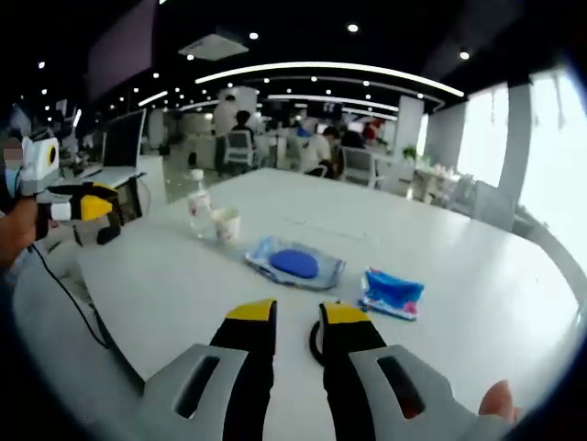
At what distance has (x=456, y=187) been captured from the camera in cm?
176.2

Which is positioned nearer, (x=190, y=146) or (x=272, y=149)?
(x=272, y=149)

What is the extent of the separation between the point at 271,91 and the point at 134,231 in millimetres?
6398

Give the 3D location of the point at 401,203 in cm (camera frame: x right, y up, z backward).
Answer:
(53.5, 6.7, -90.0)

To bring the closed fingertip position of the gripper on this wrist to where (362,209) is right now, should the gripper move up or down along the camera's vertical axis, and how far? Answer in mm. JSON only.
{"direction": "up", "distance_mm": 83}

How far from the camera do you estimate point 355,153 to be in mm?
2214

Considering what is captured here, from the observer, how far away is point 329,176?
2534 mm

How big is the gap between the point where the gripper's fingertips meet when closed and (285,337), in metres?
0.19

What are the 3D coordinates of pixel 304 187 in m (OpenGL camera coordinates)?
(0.038, 0.141, -0.947)

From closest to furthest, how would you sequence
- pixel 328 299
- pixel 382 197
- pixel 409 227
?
pixel 328 299, pixel 409 227, pixel 382 197

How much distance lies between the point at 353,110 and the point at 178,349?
617.1 centimetres

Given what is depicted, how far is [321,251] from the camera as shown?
0.46 meters

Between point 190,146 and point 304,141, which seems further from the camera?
point 190,146

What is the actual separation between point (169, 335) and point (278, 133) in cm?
378.2

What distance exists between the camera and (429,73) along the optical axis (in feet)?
8.04

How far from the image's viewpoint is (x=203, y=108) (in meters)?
4.78

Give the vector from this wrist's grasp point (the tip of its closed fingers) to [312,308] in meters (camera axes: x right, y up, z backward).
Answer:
(0.016, -0.109, -0.194)

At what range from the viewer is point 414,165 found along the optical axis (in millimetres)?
2788

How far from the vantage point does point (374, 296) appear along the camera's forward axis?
331mm

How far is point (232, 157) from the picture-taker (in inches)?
110.57

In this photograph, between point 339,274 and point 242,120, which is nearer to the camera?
point 339,274

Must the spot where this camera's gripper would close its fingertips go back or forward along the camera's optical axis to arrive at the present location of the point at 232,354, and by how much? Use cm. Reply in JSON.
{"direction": "back", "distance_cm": 7.6}

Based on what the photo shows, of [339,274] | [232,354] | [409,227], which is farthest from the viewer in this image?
[409,227]

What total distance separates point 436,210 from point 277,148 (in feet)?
11.18

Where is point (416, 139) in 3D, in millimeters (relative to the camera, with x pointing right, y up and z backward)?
(3445, 2229, -4527)

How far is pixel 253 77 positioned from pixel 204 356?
6.26m

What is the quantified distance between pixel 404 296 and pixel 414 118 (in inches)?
230.52
